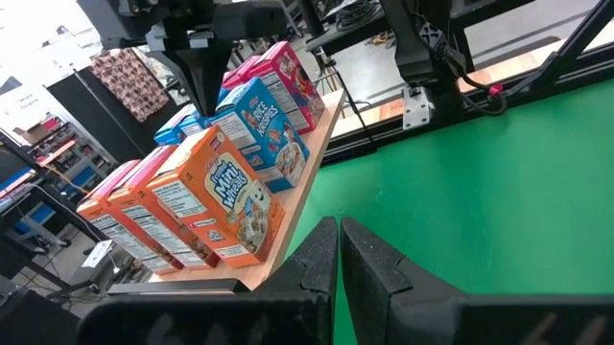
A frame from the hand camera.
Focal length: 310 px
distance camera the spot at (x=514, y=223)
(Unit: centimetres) 36.0 cm.
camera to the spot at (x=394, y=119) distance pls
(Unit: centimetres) 64.3 cm.
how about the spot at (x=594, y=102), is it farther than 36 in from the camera No.
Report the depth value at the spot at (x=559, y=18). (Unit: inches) 85.4 in.
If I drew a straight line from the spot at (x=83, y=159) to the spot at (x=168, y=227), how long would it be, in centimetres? 513.7 cm.
